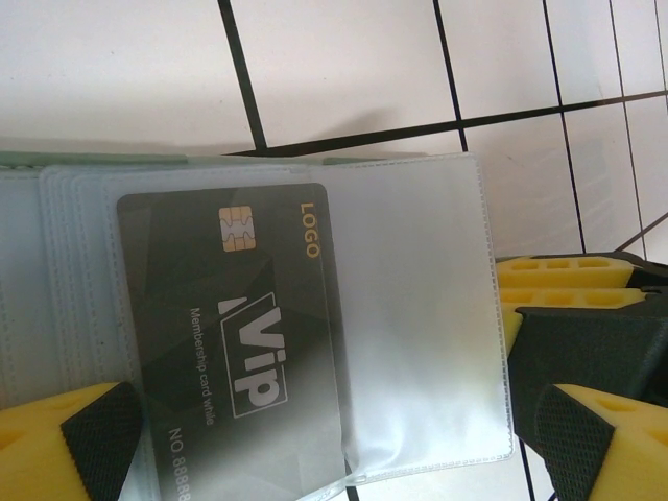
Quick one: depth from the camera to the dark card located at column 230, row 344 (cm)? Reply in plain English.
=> The estimated depth of the dark card located at column 230, row 344 from the camera is 10.2 cm.
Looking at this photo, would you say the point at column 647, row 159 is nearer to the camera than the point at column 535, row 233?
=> No.
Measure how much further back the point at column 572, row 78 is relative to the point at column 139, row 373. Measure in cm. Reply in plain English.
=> Depth-wise, the point at column 572, row 78 exceeds the point at column 139, row 373 by 15.5 cm.
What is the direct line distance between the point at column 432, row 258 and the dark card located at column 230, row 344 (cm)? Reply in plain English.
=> The actual distance between the point at column 432, row 258 and the dark card located at column 230, row 344 is close to 6.5 cm.
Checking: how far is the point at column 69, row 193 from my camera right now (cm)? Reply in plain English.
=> The point at column 69, row 193 appears at a camera distance of 8.9 cm.
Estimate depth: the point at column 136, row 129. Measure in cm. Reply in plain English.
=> The z-distance from the camera to the point at column 136, row 129 is 10.3 cm.
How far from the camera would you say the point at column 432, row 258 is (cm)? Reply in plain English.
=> The point at column 432, row 258 is at a depth of 12.7 cm.
